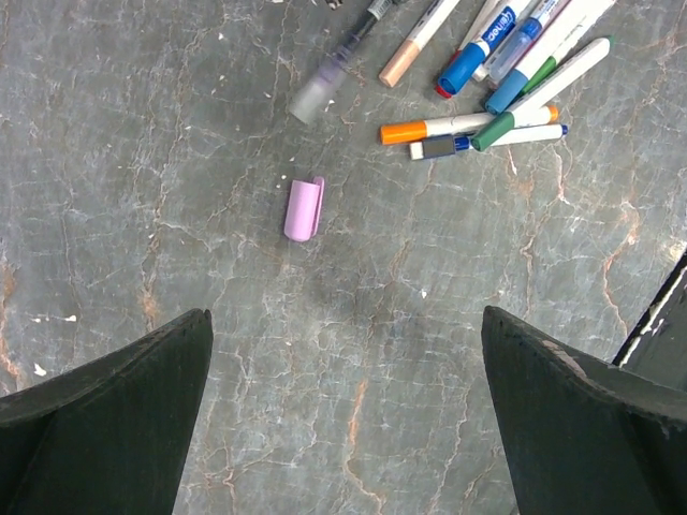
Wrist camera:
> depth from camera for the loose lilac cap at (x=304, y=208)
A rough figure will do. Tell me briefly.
31 cm or so.
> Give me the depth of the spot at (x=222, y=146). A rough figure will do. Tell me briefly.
Its depth is about 32 cm.
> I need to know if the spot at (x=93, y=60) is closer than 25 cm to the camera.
no
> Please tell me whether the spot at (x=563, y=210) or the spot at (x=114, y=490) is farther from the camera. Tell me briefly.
The spot at (x=563, y=210), I'd say.
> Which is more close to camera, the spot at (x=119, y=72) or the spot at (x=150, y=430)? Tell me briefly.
Closer: the spot at (x=150, y=430)
